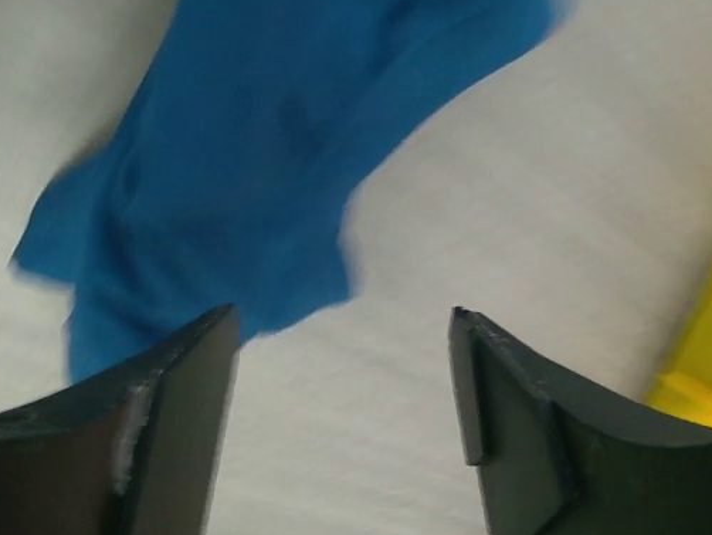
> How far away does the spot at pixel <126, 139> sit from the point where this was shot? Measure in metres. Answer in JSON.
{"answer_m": 0.159}
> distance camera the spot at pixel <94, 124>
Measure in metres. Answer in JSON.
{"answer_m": 0.181}
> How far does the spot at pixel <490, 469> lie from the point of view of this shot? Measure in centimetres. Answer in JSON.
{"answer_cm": 11.7}
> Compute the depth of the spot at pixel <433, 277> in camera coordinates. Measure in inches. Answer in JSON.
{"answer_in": 9.8}
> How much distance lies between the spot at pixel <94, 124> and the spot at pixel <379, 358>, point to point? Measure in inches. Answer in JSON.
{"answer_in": 5.9}
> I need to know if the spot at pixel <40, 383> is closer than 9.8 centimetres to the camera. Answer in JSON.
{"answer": false}
